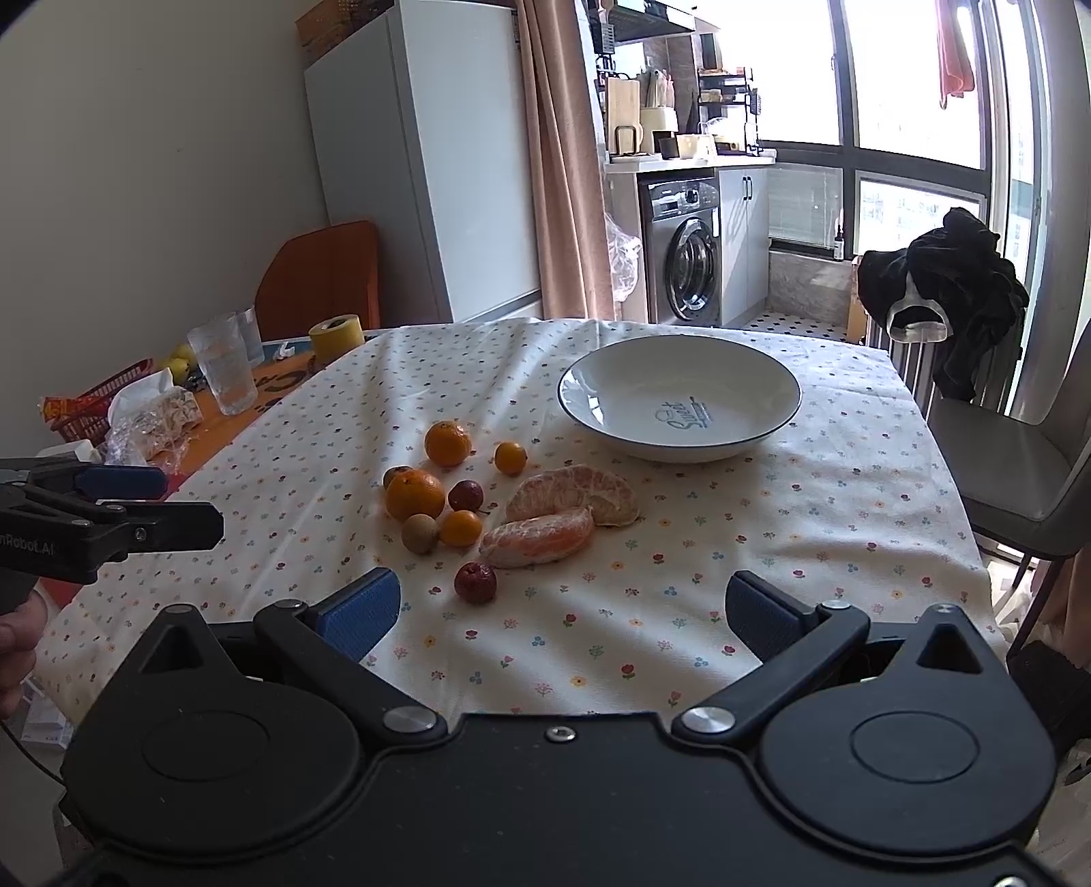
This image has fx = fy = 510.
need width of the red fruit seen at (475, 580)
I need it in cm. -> 2.5 cm
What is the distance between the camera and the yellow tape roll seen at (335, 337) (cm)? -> 66.8 cm
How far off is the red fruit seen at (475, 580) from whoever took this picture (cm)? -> 28.7 cm
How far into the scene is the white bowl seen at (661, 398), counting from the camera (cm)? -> 46.4 cm
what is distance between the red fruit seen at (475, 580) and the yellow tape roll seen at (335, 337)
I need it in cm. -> 52.6 cm
